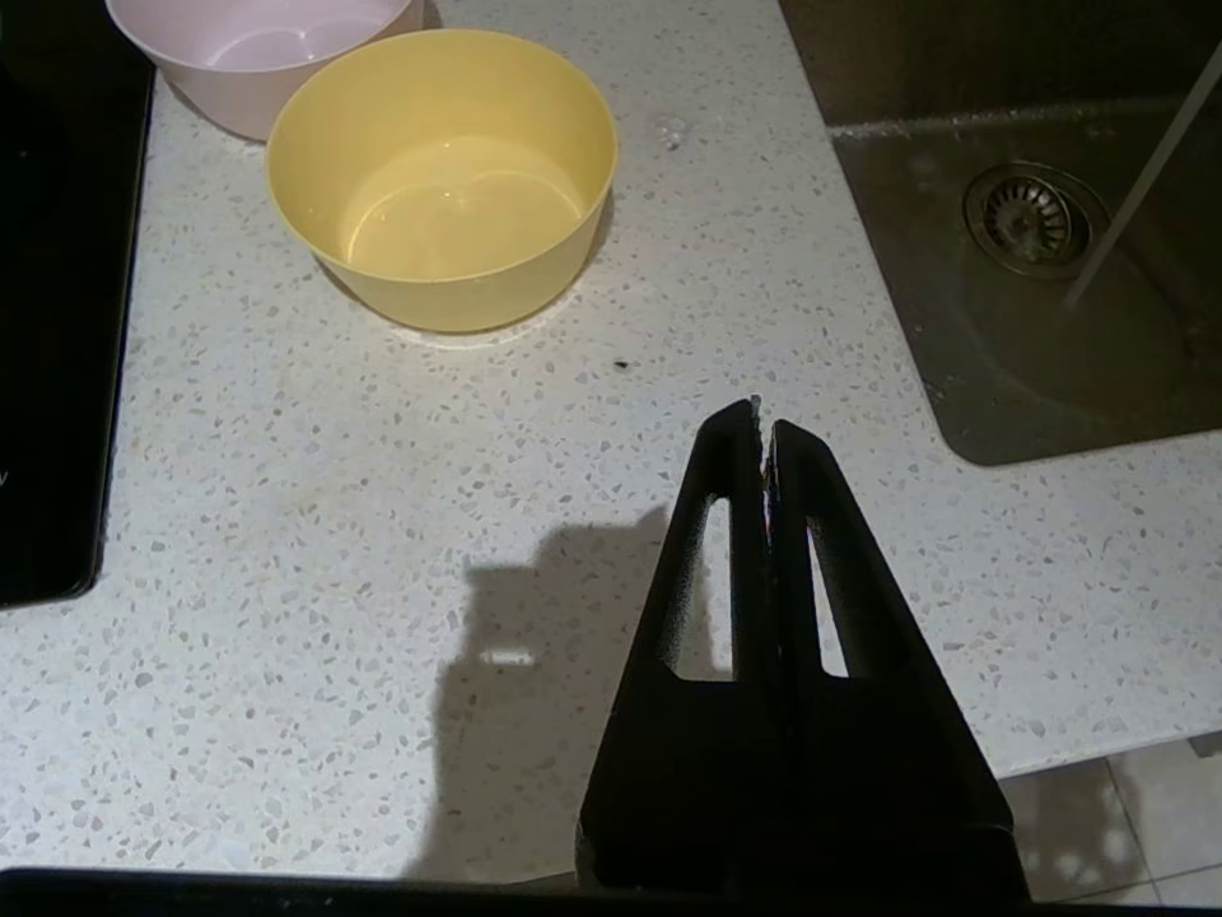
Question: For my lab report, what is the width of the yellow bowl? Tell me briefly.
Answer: In reality, the yellow bowl is 12.1 centimeters wide.

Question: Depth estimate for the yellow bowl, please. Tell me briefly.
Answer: The estimated depth of the yellow bowl from the camera is 33.8 centimeters.

